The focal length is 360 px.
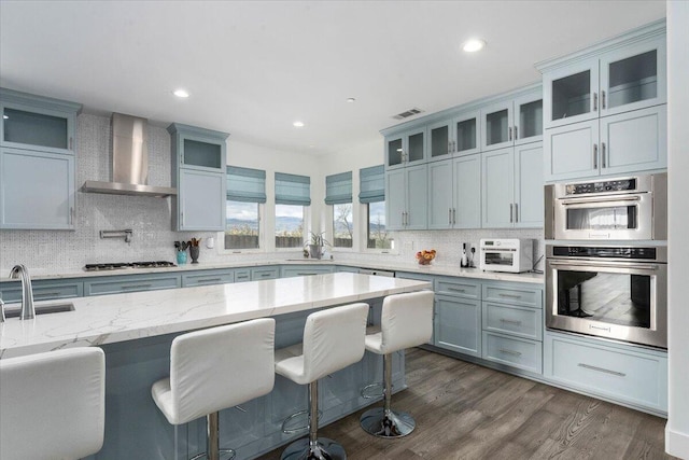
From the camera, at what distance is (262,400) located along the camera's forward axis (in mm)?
2094

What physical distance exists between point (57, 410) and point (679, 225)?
255 centimetres

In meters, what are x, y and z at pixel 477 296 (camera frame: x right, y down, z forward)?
(1.31, 0.66, 3.54)

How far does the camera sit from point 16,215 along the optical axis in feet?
11.4

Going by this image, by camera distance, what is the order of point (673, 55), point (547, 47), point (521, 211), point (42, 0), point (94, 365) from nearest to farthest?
point (94, 365) → point (673, 55) → point (42, 0) → point (547, 47) → point (521, 211)

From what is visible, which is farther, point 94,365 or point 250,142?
point 250,142

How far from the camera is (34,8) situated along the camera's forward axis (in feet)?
7.22

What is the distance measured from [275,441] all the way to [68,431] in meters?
1.29

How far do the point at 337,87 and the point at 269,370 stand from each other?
2.69 m

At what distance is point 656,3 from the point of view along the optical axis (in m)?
2.22

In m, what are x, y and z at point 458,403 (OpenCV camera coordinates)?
(0.88, 1.34, 2.78)

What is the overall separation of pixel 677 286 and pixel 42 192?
500 centimetres

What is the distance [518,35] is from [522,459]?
9.04 ft

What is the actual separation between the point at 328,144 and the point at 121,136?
2735 millimetres

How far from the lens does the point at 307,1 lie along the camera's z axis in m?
2.17

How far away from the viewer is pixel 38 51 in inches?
106

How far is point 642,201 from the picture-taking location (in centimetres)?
256

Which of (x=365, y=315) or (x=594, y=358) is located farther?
(x=594, y=358)

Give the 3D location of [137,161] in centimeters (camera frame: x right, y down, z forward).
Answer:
(-243, -81, 420)

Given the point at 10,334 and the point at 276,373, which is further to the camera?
the point at 276,373

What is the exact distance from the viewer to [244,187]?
5426mm

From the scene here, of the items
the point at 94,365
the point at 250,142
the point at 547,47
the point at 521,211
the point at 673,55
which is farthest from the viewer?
the point at 250,142

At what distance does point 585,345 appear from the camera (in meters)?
2.85
